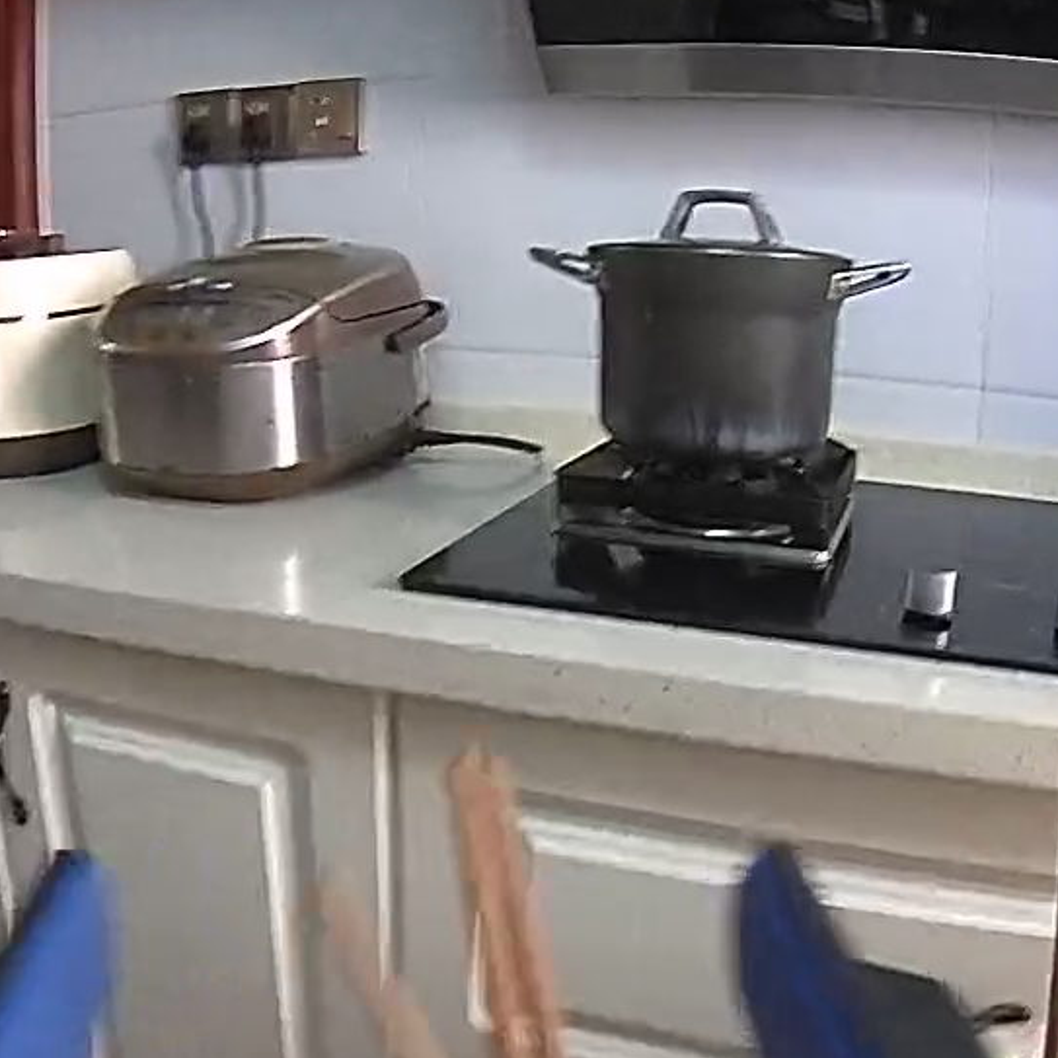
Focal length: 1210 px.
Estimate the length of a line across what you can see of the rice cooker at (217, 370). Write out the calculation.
True span ≈ 30.9 cm
Endpoints: (102, 373), (424, 366)
Apparent span = √((424 − 102)² + (373 − 366)²) = 322 px
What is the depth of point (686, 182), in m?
1.154
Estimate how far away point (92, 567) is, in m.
0.888
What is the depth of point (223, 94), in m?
1.345
